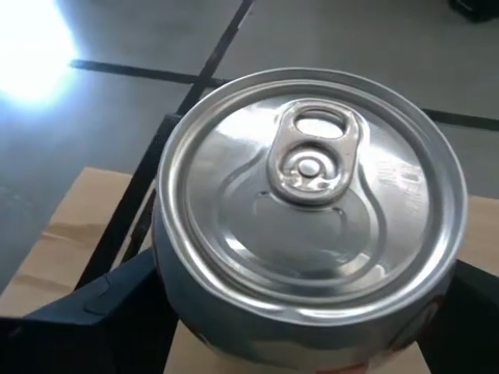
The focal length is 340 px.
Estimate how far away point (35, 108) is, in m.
1.692
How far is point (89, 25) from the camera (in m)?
2.070
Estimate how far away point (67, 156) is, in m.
1.508
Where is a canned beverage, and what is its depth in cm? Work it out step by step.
Position in the image: (310, 209)
Opposite edges: (156, 204), (463, 233)
Size in the image = sqrt((463 - 156)^2 + (233 - 204)^2) = 308 px
Real size: about 6.6 cm
Distance = focal length * real size / size in the image = 340 * 6.6 / 308 = 7.3 cm
